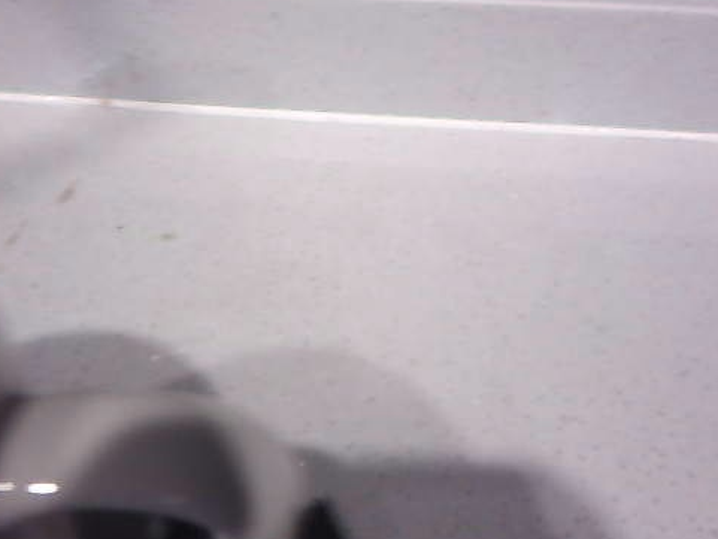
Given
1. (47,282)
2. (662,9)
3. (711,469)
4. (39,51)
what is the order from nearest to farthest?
(711,469), (47,282), (662,9), (39,51)

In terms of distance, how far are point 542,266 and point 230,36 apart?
0.497 ft

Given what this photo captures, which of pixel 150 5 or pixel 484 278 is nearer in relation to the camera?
pixel 484 278

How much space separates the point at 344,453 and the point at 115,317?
8.3 cm

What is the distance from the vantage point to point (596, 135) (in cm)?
28.4

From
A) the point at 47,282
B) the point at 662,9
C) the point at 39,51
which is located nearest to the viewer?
the point at 47,282

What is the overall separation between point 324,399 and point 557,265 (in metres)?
0.094

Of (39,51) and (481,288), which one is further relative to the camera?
(39,51)

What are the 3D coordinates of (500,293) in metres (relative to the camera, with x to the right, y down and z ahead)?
(0.045, 0.008, 0.217)

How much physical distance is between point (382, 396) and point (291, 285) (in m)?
0.051

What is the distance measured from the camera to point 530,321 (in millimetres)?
208

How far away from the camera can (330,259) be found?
8.88 inches

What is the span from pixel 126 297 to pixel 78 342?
0.021 metres

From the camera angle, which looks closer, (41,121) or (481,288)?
(481,288)

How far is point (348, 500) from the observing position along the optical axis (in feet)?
0.534

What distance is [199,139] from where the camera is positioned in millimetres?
277

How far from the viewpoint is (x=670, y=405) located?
18.7 cm

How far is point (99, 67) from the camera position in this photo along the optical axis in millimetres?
283

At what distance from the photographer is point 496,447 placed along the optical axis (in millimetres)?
175

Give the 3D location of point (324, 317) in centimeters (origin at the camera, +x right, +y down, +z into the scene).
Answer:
(-1.0, 1.5, 20.7)

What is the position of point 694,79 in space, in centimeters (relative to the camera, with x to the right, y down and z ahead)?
(12.9, -7.3, 26.8)

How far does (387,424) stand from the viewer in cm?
17.9

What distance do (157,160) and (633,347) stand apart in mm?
183
